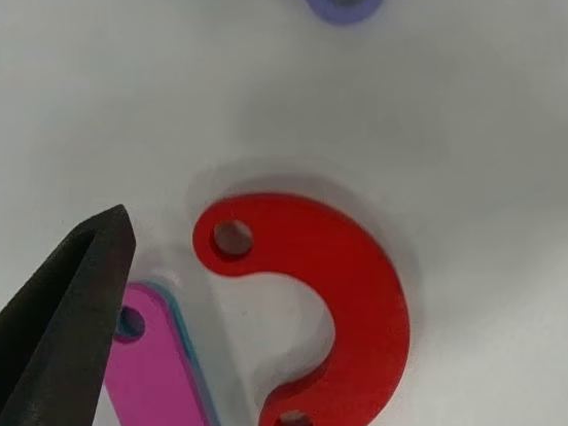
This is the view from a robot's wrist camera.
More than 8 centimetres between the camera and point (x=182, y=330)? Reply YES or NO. YES
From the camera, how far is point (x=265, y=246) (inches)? 6.1 inches
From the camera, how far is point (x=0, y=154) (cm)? 16.1 centimetres
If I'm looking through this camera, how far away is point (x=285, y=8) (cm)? 14.9 centimetres
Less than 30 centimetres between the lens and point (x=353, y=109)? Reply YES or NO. YES
